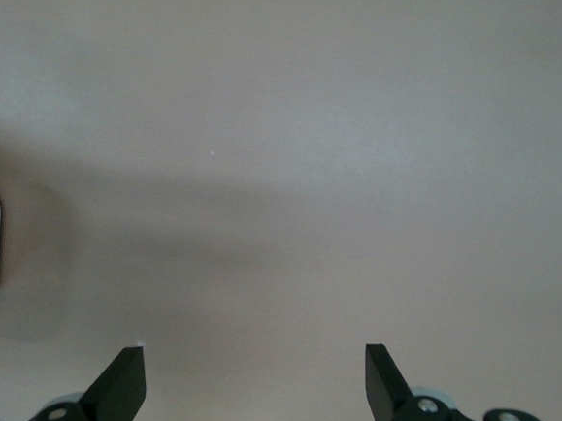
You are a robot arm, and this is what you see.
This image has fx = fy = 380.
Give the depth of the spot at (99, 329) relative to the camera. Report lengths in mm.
579
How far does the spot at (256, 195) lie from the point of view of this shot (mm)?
547
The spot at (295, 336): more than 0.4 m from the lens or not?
yes
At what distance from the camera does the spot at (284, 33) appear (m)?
0.518
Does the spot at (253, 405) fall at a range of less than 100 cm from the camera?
yes
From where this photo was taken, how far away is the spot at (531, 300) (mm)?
559
